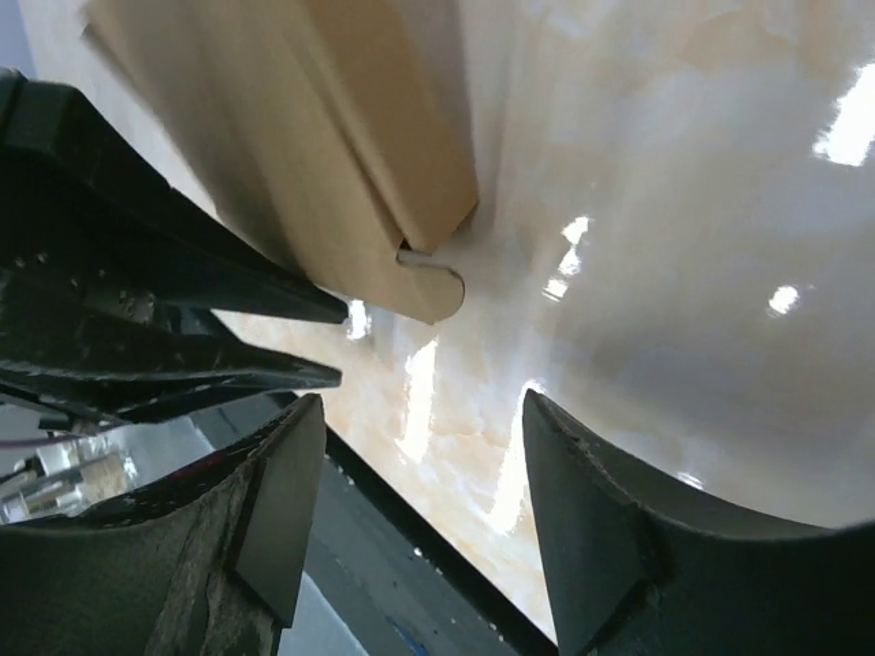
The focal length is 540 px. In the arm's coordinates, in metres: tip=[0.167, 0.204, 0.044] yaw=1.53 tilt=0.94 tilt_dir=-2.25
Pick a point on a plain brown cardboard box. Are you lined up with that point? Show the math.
Plain brown cardboard box: at (295, 105)
Where the gripper would land if lowered vertically: (508, 368)
Offset right in the image ≈ -0.036 m
Offset up in the image ≈ 0.077 m
Image right, in the arm's axes = (cos(yaw), sin(yaw)) = (cos(1.53), sin(1.53)) = (0.041, 0.999)
Image up, in the arm's axes = (-sin(yaw), cos(yaw)) = (-0.999, 0.041)
Move = offset right × image right + offset up × image up = -0.036 × (0.041, 0.999) + 0.077 × (-0.999, 0.041) = (-0.078, -0.033) m
New position = tip + move = (0.167, 0.204) + (-0.078, -0.033) = (0.089, 0.171) m
Distance to move = √((-0.078)² + (-0.033)²) = 0.085 m
Lined up (within 0.02 m)? 0.085 ≥ 0.02, so no
